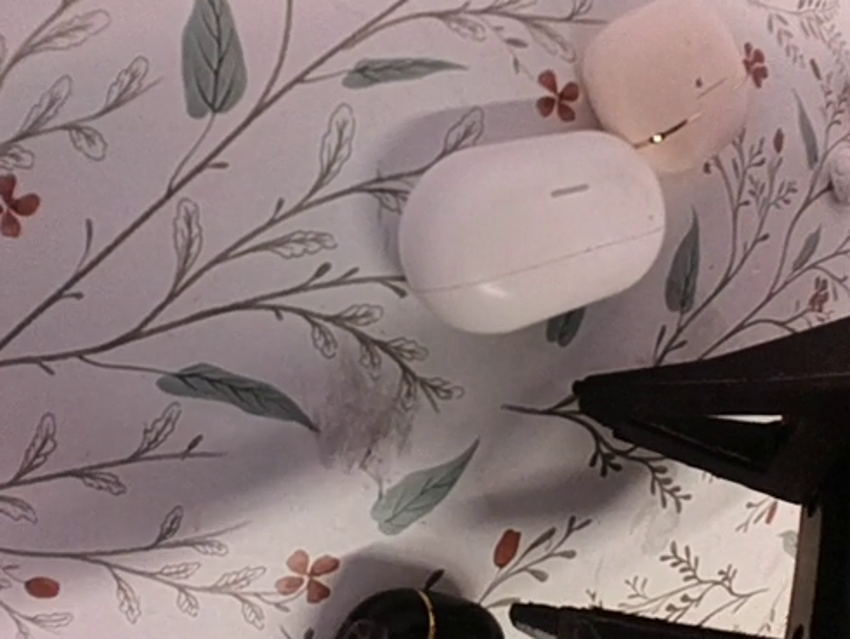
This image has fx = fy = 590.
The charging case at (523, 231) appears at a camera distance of 114mm.
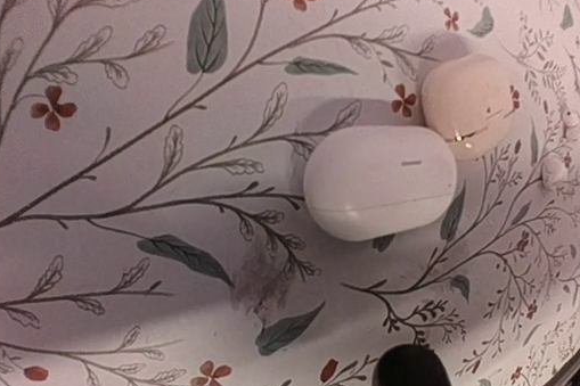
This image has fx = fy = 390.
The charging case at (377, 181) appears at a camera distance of 123mm.
